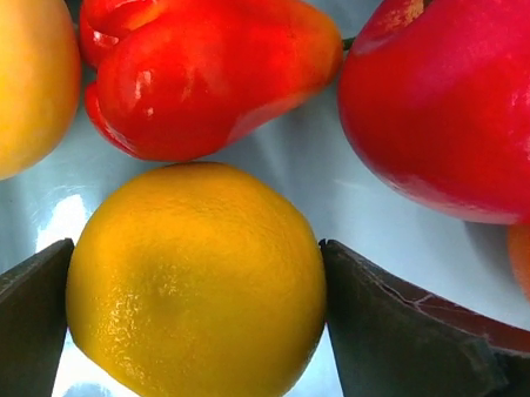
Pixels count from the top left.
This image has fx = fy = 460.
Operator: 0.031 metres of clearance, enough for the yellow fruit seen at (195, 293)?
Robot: no
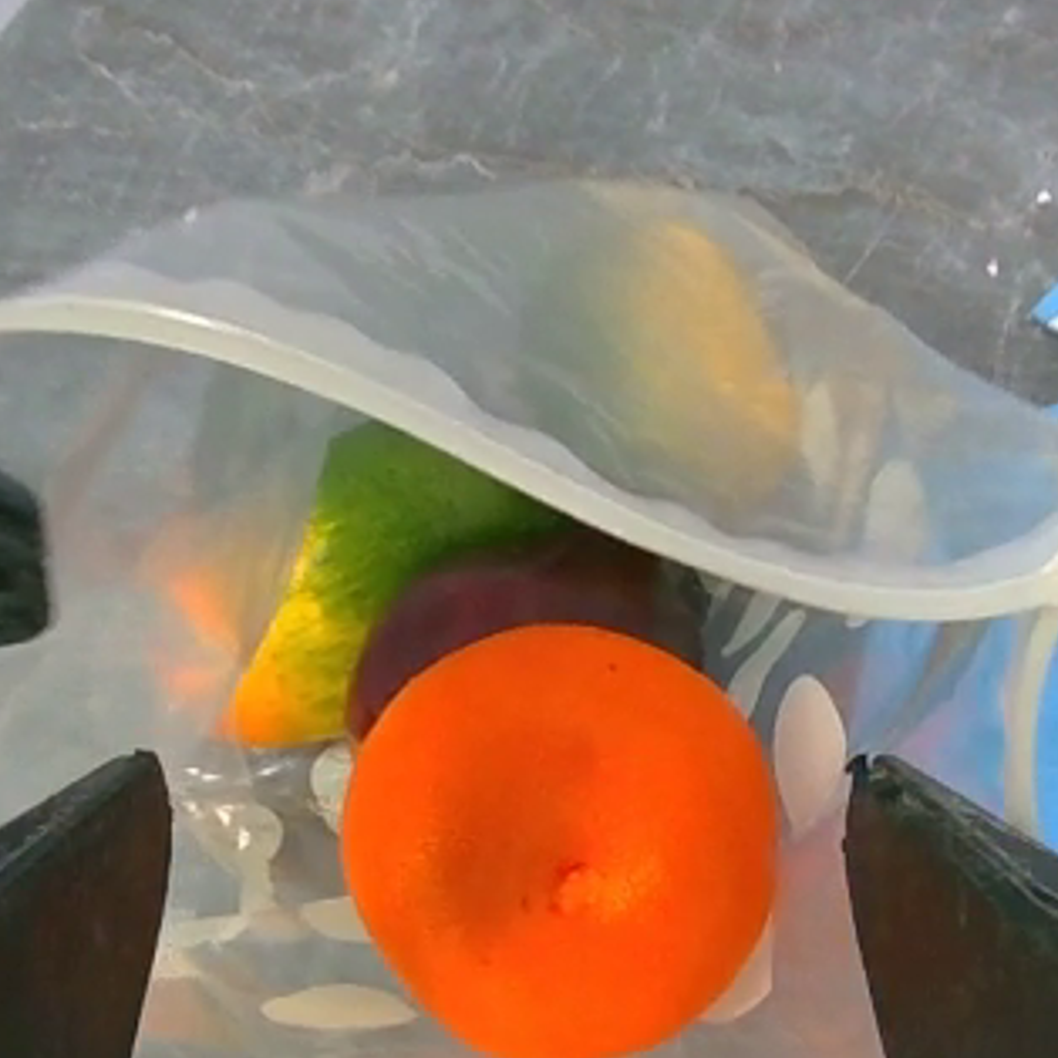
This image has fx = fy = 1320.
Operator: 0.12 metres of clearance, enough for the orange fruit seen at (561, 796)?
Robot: yes
